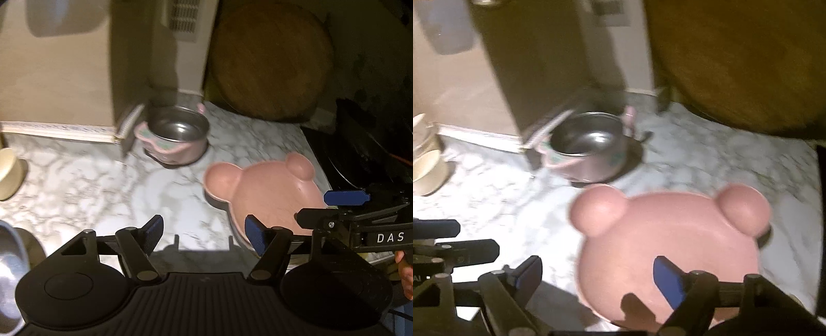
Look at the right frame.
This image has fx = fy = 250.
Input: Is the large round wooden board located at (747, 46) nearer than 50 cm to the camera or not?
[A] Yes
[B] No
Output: A
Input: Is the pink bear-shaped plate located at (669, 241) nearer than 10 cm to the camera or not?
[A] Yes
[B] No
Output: B
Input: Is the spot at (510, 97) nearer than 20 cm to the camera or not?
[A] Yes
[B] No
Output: B
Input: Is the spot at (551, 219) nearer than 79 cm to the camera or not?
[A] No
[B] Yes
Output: B
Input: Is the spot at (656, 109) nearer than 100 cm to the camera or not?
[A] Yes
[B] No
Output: A
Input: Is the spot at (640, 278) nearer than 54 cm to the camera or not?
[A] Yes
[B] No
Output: A
